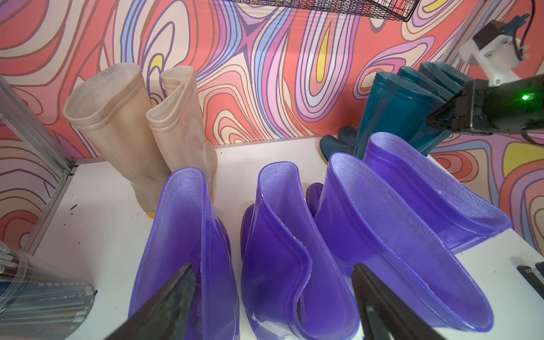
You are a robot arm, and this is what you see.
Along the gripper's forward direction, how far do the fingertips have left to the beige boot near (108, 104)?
~19.9 centimetres.
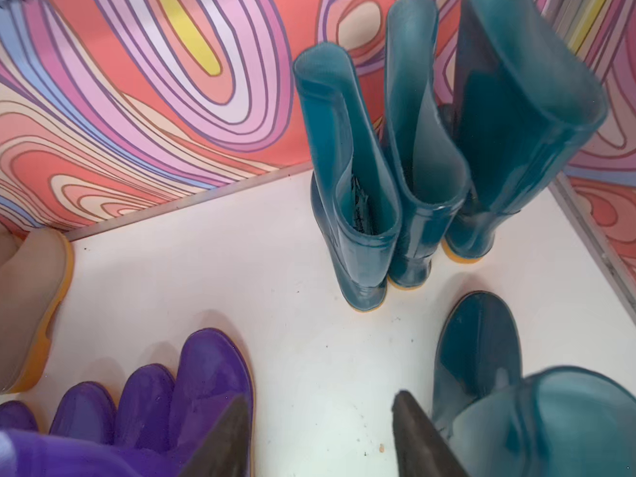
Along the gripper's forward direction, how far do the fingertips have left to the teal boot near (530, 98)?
~15.8 centimetres.
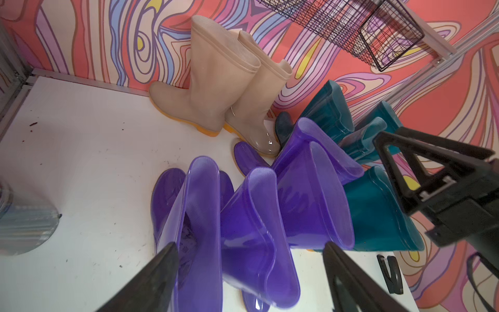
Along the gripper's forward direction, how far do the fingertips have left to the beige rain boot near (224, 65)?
~35.0 centimetres.
